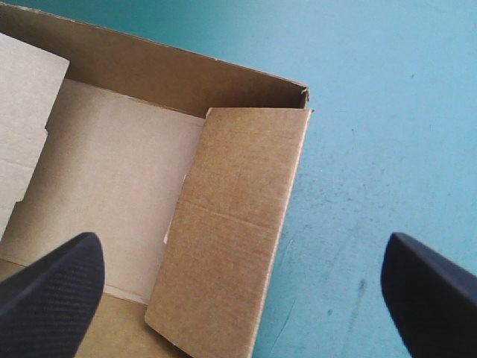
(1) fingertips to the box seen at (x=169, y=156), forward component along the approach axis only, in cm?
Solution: 23.5cm.
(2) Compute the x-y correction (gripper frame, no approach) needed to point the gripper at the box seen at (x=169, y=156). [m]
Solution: Left by 0.069m, then down by 0.050m.
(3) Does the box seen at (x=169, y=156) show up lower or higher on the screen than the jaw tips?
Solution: Higher.
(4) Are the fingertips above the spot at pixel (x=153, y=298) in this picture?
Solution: Yes.
